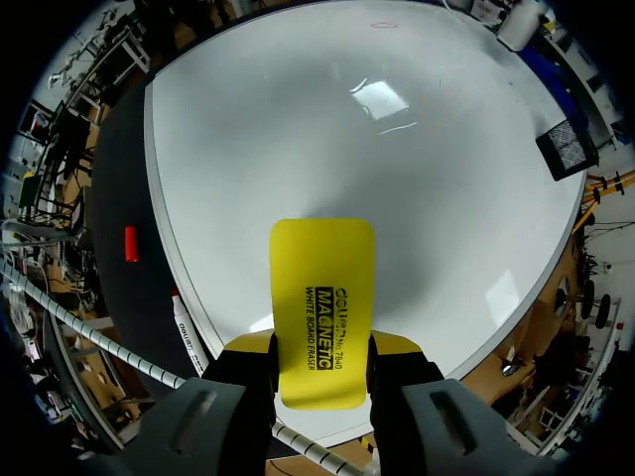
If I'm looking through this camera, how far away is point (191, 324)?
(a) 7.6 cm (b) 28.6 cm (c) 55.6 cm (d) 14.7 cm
d

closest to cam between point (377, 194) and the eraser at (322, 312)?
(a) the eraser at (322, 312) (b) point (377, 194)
a

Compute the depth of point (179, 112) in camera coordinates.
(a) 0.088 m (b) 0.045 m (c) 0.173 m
c

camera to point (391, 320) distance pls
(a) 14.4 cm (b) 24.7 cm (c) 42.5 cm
a

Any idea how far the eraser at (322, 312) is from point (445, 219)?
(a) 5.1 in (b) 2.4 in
a

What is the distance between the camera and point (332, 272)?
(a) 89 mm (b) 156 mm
a

